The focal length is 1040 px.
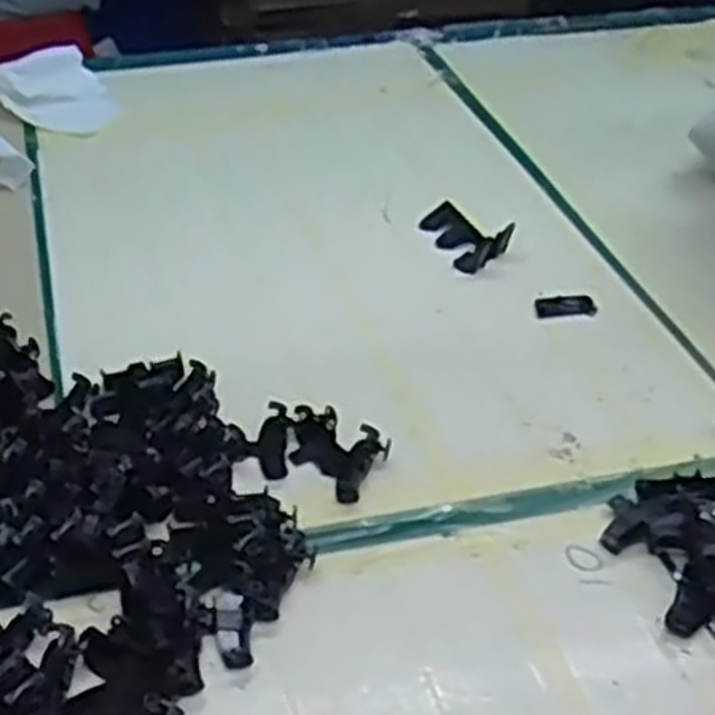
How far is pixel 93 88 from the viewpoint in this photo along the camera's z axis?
809 mm

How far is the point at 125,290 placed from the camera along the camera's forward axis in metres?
0.580

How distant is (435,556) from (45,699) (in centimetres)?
16.9

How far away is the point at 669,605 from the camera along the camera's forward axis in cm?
41.7

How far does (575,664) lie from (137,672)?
0.165m

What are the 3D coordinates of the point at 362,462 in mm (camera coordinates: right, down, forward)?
(2, 48, 473)

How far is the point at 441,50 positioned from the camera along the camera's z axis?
3.065 feet

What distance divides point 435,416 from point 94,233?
0.250m

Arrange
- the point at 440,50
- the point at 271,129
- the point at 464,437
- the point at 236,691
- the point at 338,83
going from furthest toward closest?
1. the point at 440,50
2. the point at 338,83
3. the point at 271,129
4. the point at 464,437
5. the point at 236,691

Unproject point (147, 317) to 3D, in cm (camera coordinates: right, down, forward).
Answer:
(-11.4, -2.2, 55.9)

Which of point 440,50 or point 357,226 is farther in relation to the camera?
point 440,50

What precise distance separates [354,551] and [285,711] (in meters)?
0.083

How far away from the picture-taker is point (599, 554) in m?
0.443

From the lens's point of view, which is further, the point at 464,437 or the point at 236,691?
the point at 464,437

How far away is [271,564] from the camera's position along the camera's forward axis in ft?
1.351

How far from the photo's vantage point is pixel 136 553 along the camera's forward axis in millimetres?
414

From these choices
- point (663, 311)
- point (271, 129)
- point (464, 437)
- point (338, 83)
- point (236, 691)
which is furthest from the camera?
point (338, 83)

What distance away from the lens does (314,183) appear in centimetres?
68.8

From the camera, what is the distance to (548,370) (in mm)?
546

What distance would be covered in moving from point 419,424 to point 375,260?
0.492 ft

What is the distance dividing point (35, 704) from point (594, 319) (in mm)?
367

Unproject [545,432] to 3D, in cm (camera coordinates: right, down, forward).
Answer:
(9.0, 3.6, 50.6)
